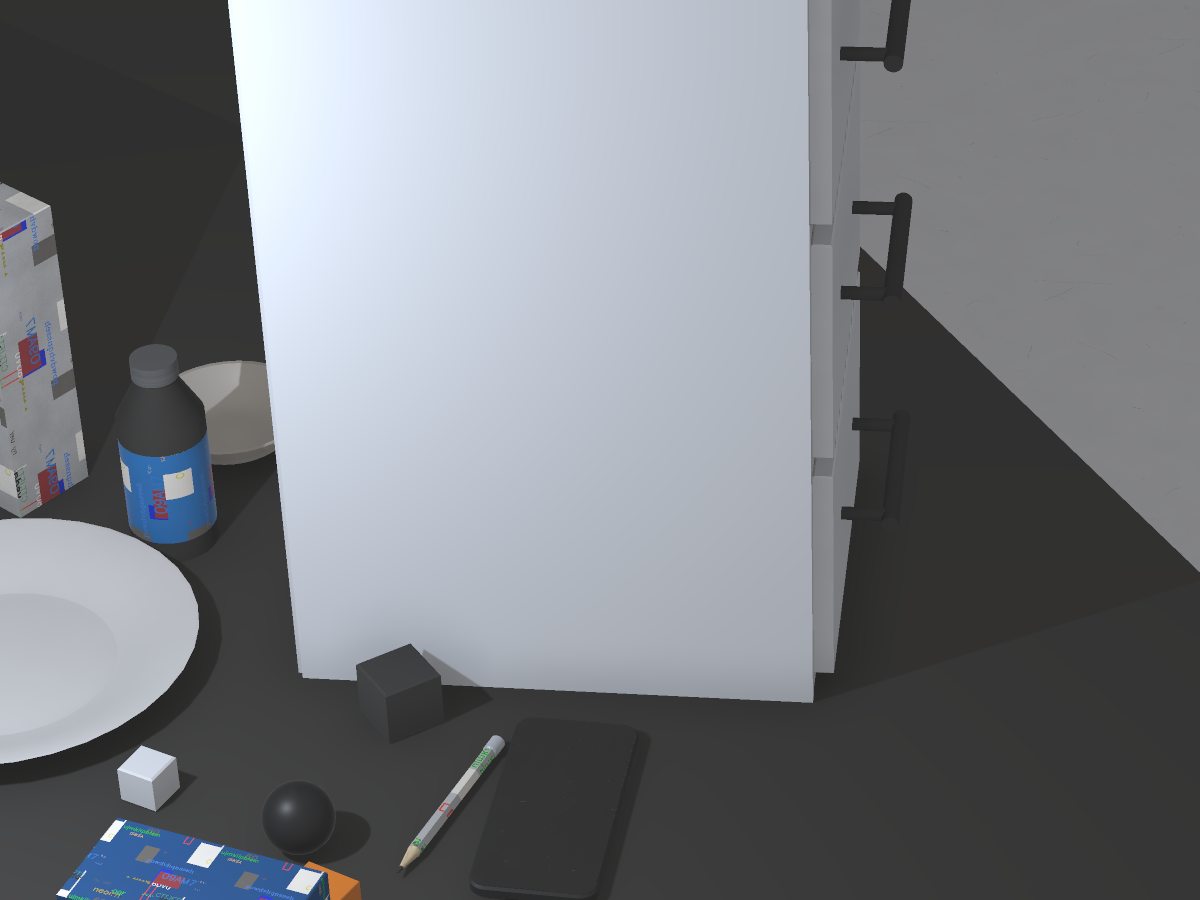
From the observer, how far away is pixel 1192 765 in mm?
2247

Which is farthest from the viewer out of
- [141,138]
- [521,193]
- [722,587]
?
[141,138]

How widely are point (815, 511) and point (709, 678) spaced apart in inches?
5.25

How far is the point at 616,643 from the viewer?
2300 mm

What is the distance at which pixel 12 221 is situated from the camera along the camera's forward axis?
2.394 metres

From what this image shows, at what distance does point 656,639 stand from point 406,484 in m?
0.179

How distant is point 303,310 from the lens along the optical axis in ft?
7.183

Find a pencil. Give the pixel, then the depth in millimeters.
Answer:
[452, 800], 2233 millimeters

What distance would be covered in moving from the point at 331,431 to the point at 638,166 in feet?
0.863

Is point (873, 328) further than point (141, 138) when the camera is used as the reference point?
No

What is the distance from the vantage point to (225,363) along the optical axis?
258.5 centimetres

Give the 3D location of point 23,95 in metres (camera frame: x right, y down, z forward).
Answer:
(-0.443, -0.272, 2.950)

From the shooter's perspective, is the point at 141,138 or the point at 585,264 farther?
the point at 141,138

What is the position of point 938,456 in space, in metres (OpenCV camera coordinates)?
(0.221, 0.004, 2.512)

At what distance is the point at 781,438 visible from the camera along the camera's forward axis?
7.215 feet

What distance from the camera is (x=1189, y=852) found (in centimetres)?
218.4

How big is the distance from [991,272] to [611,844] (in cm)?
169.9

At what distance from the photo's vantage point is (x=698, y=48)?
2059 mm
